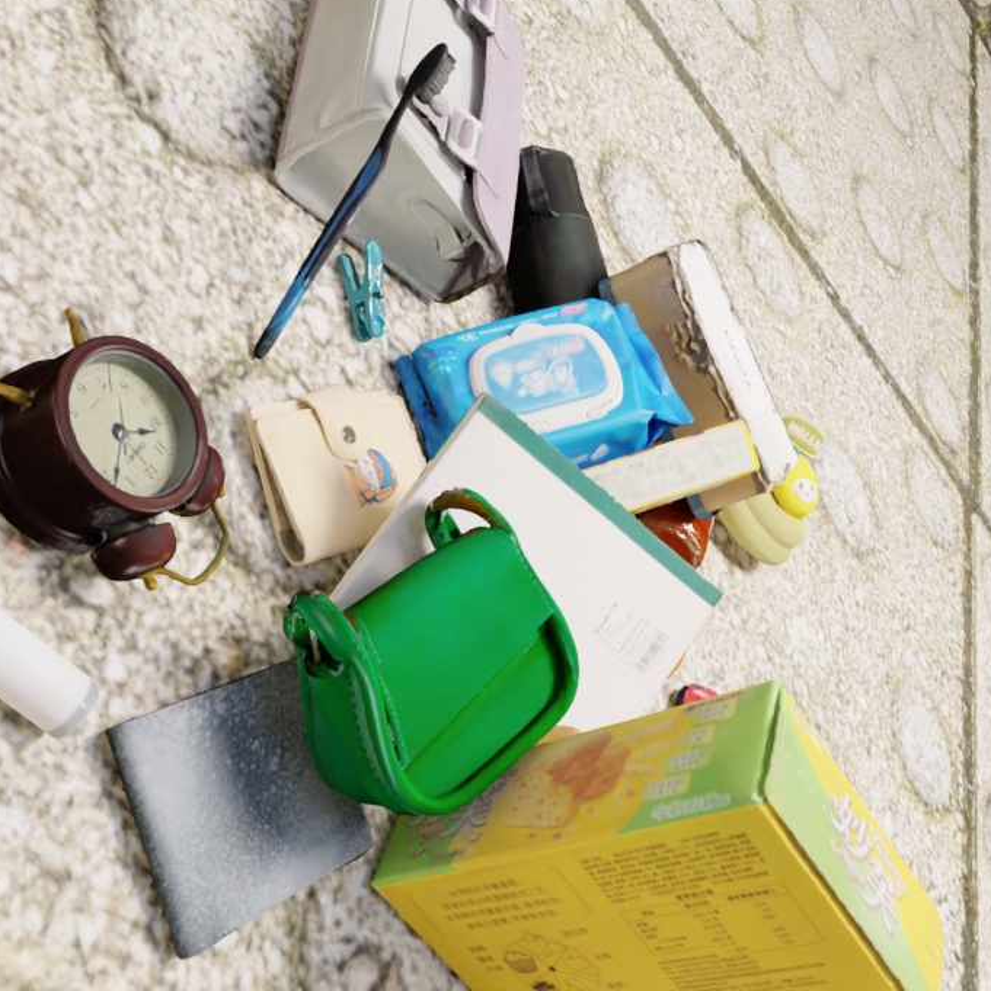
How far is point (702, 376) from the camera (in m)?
0.831
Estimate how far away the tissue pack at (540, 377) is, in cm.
76.5
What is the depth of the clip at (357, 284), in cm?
74.9
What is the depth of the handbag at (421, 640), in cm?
60.5
